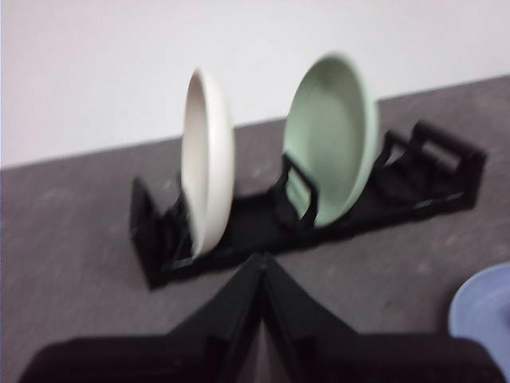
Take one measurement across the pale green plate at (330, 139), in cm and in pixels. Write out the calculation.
True span ≈ 18.1 cm
Edges: (330, 55), (330, 222)
Apparent span = 222 − 55 = 167 px
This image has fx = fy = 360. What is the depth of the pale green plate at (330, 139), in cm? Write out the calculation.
Depth = focal length × true span / apparent span = 360 × 18.1 / 167 = 39.0 cm
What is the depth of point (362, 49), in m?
0.754
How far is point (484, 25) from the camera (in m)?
0.802
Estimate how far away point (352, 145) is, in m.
0.387
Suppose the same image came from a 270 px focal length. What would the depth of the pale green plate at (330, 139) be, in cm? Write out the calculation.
Depth = focal length × true span / apparent span = 270 × 18.1 / 167 = 29.3 cm
